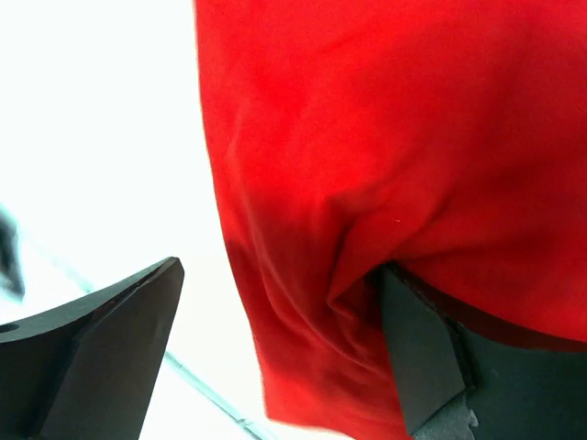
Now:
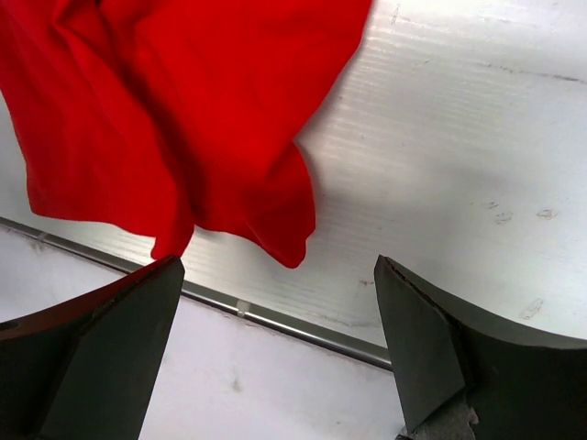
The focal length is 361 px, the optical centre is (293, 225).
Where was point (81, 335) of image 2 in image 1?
on the gripper
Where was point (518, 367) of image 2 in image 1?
on the gripper
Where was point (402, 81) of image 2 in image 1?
hidden
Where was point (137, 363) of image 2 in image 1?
on the gripper
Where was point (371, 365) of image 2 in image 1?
out of view
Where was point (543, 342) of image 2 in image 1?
on the gripper
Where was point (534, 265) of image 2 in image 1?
out of view
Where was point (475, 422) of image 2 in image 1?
on the gripper
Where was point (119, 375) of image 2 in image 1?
on the gripper
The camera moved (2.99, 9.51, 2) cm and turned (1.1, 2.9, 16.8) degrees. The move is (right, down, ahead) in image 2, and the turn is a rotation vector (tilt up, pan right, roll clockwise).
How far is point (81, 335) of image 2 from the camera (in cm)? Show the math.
In image 1: it moves with the camera, so can't triangulate
Depth ≈ 7.9 cm
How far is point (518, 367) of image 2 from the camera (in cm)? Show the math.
In image 1: it moves with the camera, so can't triangulate
Depth ≈ 5.7 cm
